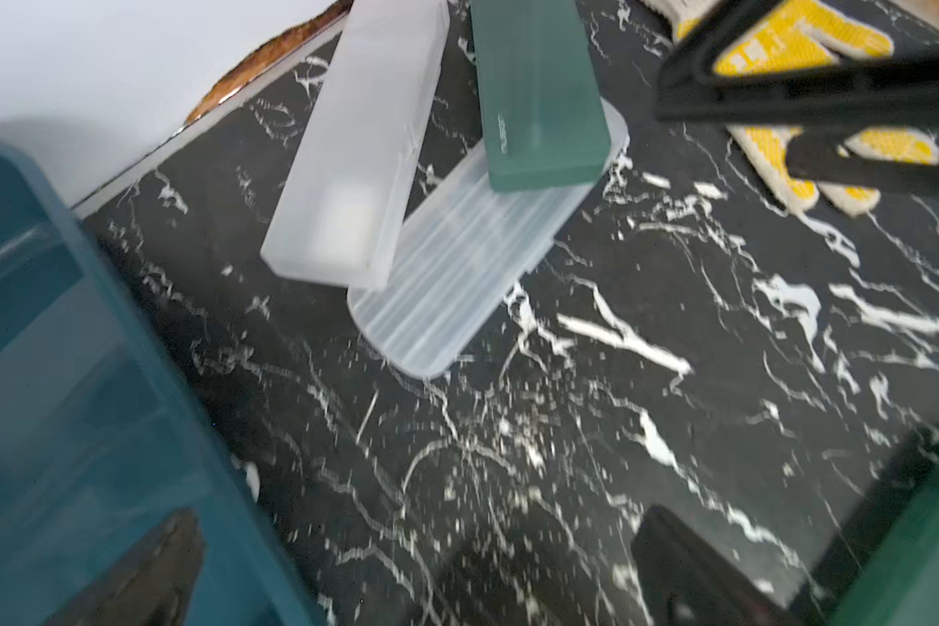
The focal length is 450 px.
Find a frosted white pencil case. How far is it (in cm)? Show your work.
Position in the image: (475, 239)
Edge pixels: (416, 209), (509, 289)
Size in pixels = sqrt((509 - 416)^2 + (289 - 209)^2) = 123 px
Actual size ≈ 7.5 cm
Distance from the camera = focal length * actual size / size in pixels = 450 * 7.5 / 123 = 27.4 cm
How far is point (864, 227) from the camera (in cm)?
29.2
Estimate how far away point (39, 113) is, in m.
0.28
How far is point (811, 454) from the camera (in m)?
0.25
